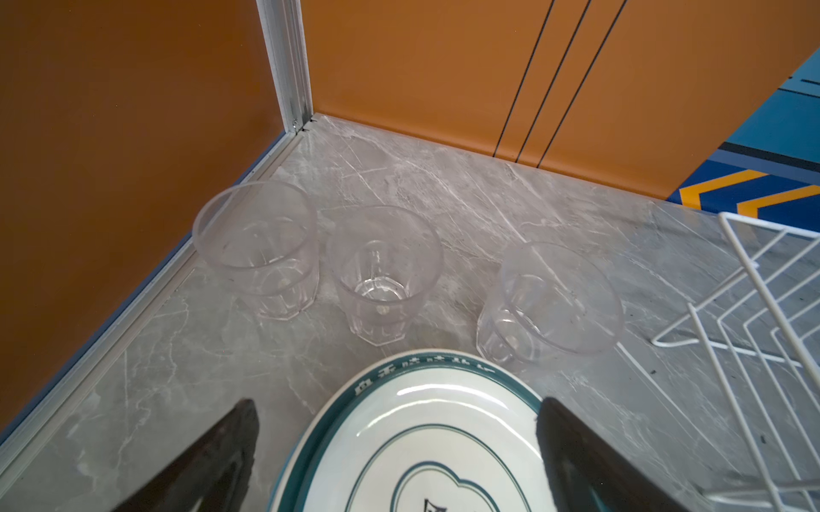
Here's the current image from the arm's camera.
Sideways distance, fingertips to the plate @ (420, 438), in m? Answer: Roughly 0.015 metres right.
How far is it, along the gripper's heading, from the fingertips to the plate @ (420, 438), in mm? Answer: About 58 millimetres, forward only.
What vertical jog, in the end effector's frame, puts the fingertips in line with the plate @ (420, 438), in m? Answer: The gripper should go 0.103 metres down.
